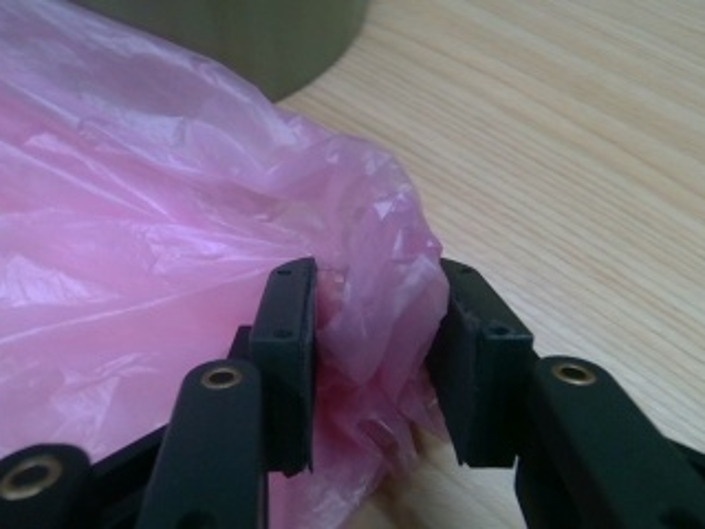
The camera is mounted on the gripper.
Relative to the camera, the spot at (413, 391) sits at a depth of 0.090 m.
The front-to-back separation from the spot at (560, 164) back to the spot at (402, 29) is 0.030 m.
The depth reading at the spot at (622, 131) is 0.153 m.
